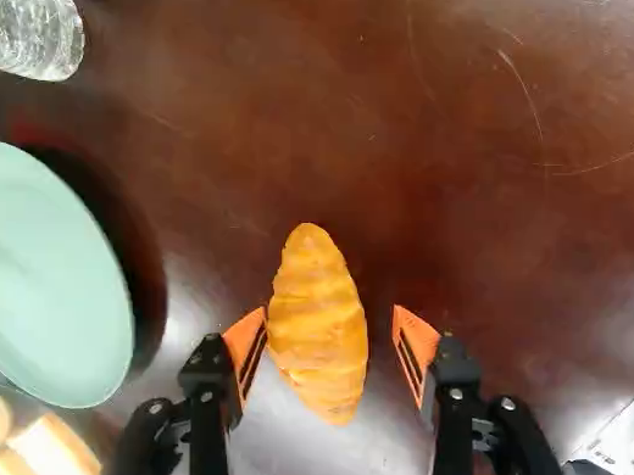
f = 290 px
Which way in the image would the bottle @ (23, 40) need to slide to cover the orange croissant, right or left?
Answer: right
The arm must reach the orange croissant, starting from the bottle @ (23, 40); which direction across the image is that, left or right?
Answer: right
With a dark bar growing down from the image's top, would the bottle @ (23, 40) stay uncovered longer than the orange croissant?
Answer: no
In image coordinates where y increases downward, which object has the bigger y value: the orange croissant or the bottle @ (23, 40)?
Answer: the orange croissant
